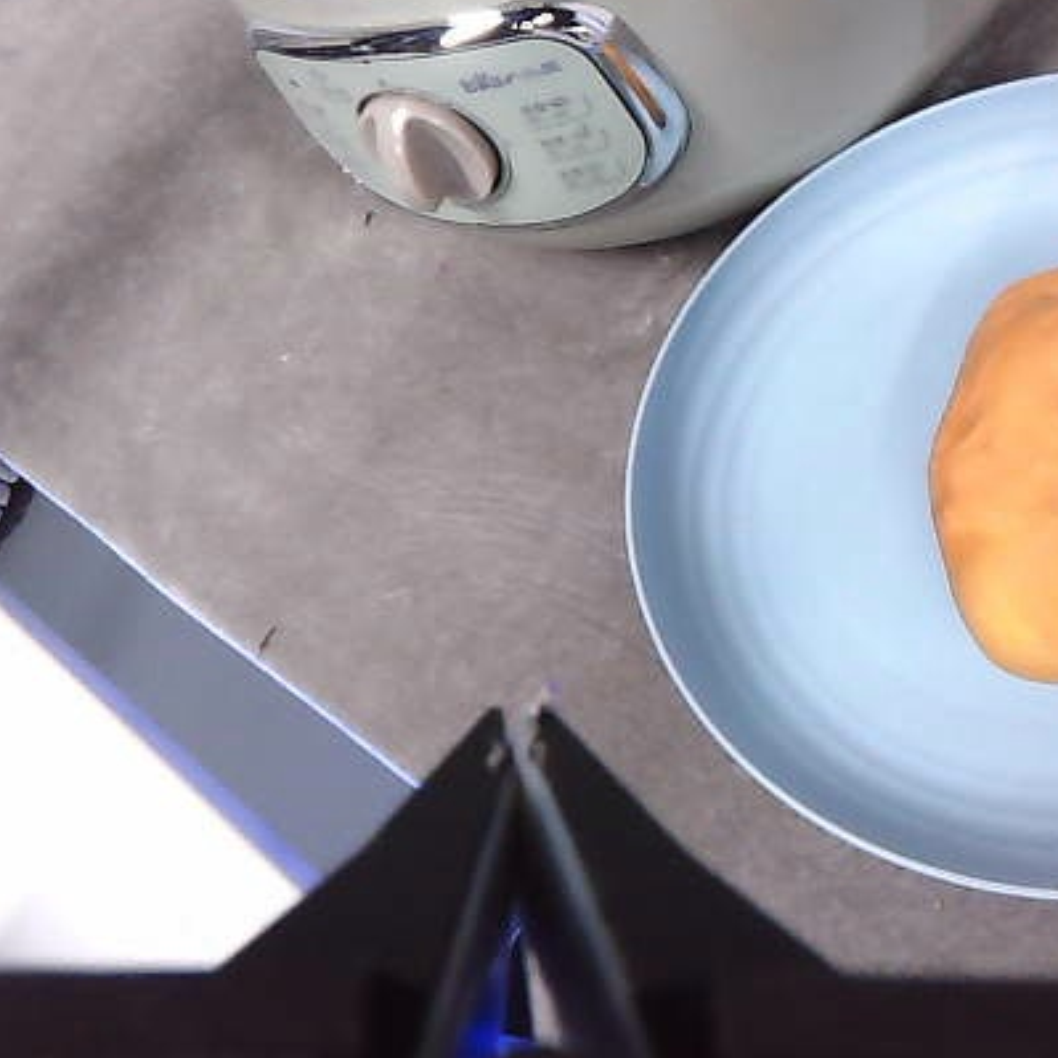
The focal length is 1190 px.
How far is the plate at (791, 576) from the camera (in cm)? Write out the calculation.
Physical size ≈ 19.7 cm
Edge pixels: (987, 91), (987, 886)
Size in pixels = 886 - 91 = 795 px
Distance from the camera = focal length · physical size / size in pixels = 1190 · 19.7 / 795 = 29.5 cm
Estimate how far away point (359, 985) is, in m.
0.058
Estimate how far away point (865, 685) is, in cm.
29.0
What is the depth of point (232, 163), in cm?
48.8
